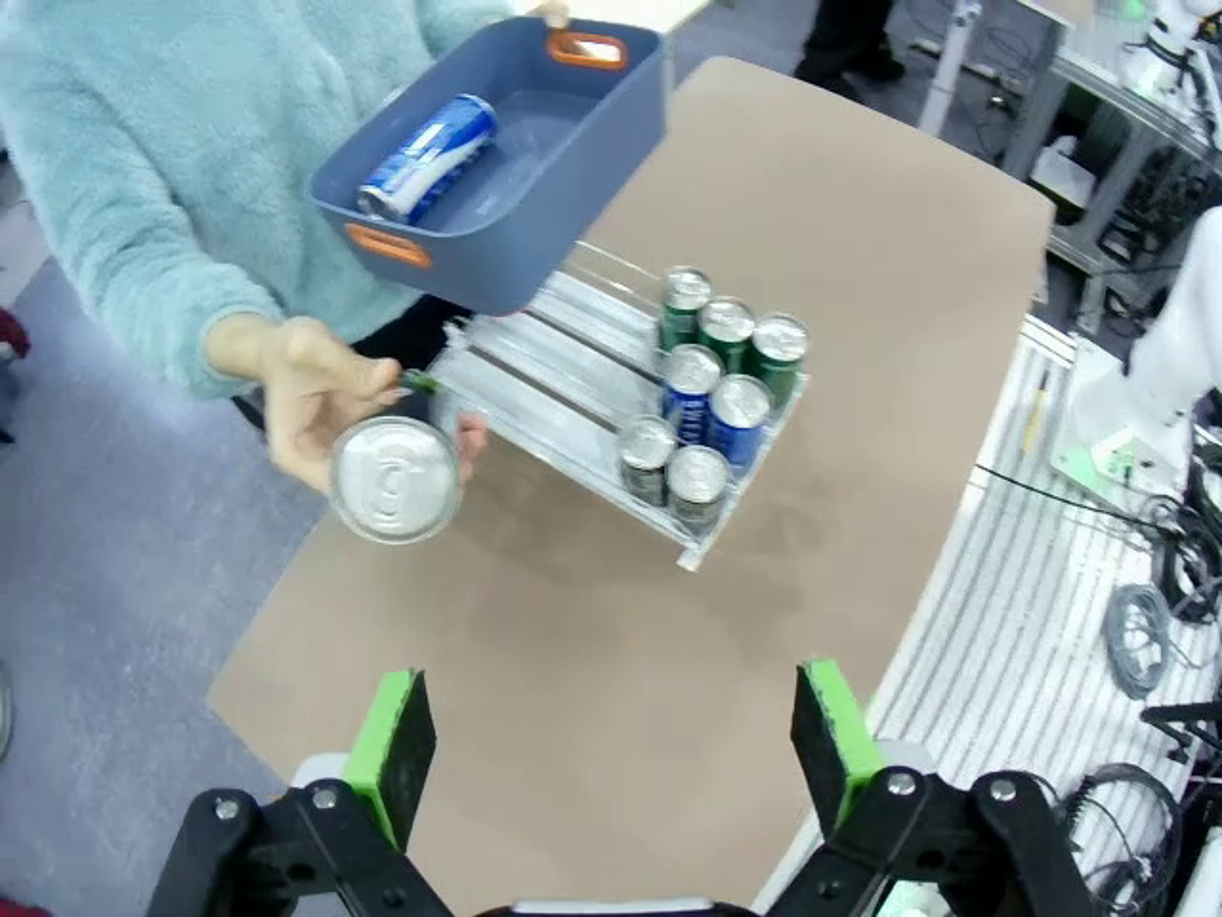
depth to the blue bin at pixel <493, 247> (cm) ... 43.8
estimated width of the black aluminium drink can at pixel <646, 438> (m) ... 0.043
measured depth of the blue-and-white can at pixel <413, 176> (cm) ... 51.4
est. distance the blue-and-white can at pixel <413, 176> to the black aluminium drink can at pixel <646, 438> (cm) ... 30.0
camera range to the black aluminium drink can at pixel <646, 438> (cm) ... 60.0
